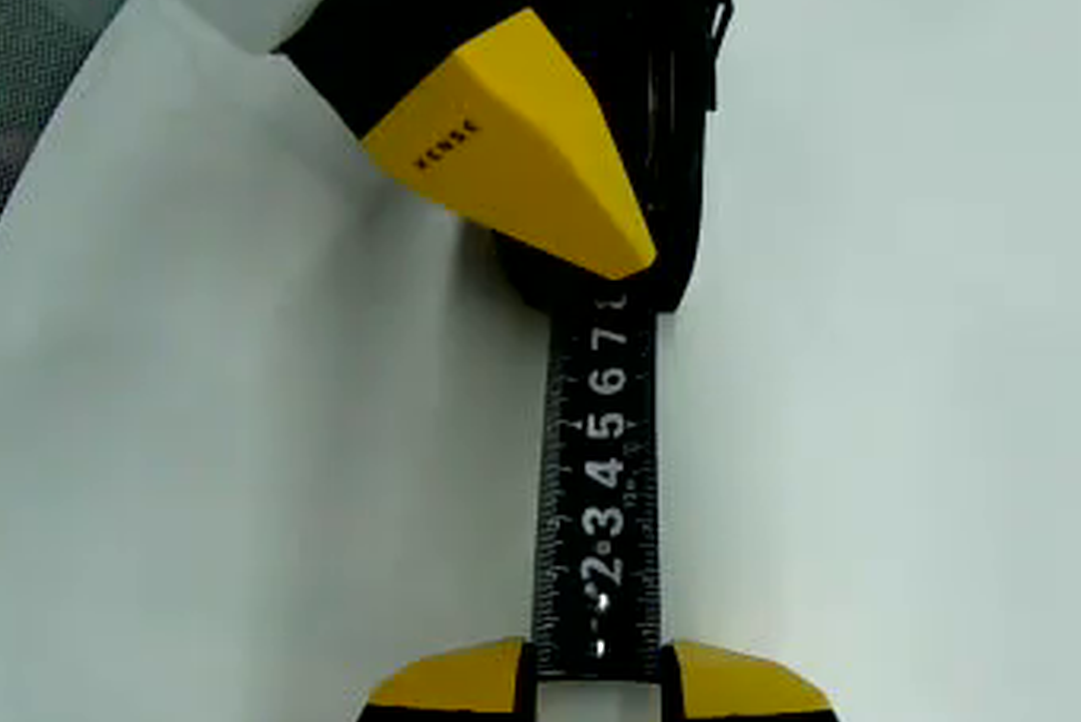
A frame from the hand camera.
Q1. narrower than 4.6 centimeters, the tape measure near [602, 504]?
A1. yes

Q2. Camera distance of the tape measure near [602, 504]? Answer in cm.
A2. 12.0

